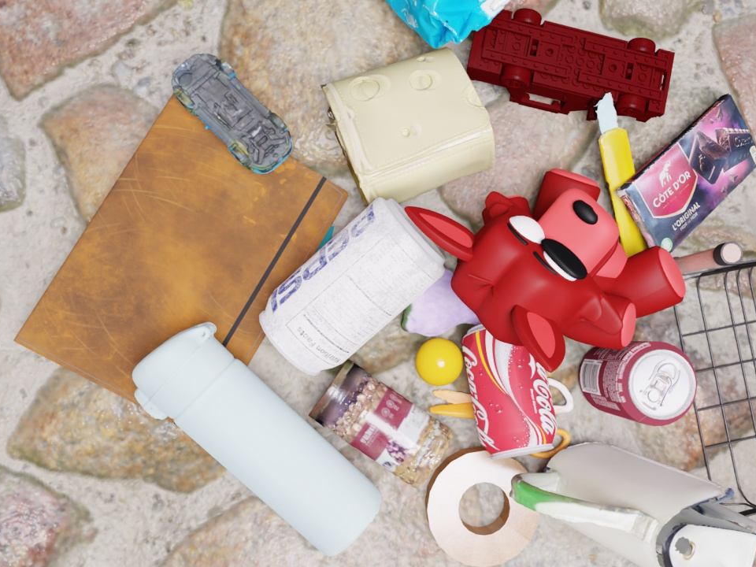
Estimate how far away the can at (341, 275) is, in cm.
56.3
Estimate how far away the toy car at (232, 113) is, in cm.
57.3
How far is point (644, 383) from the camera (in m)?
0.55
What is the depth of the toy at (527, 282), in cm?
54.5
